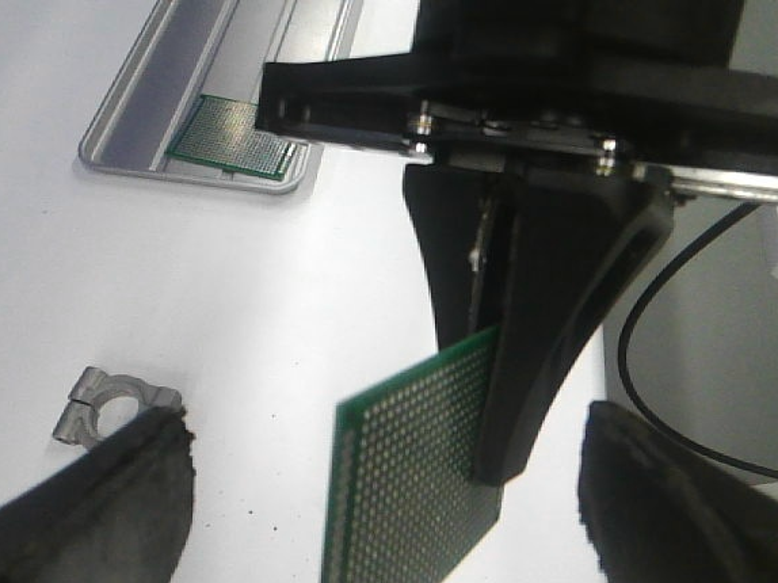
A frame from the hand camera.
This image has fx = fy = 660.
### how far away is the green board near (218, 136) from the camera in this shot
I need it in inches.
17.3

### how far away is the grey metal tray from the camera in this shot
I need it in inches.
19.3

### 1 inch wide hole, the green board near (218, 136) pass or not
Reply YES or NO.
NO.

